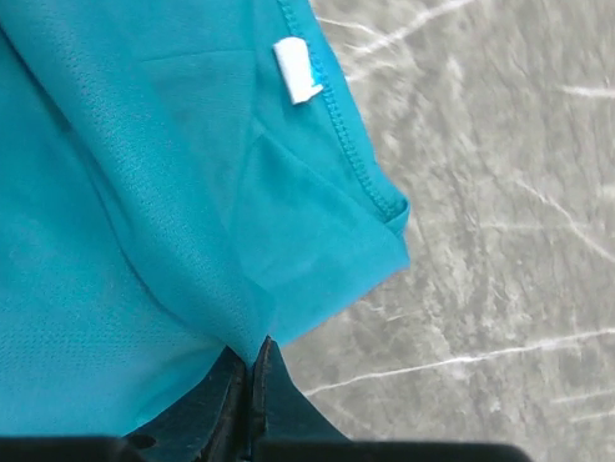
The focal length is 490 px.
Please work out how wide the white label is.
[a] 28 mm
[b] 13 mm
b
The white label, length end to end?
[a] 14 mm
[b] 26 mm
b
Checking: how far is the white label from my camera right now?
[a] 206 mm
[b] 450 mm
a
